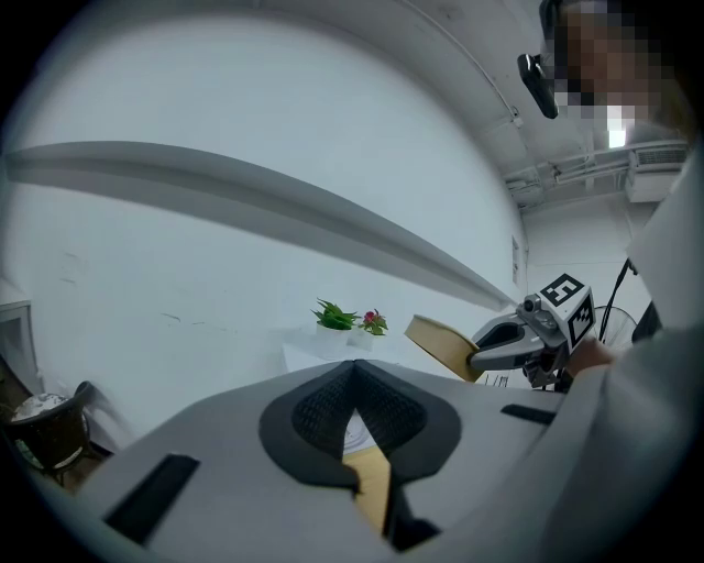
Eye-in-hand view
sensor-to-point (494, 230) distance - 115.5 centimeters
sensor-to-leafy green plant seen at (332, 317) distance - 47.4 centimeters
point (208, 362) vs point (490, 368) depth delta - 27.0 centimeters
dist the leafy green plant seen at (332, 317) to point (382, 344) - 26.7 centimeters
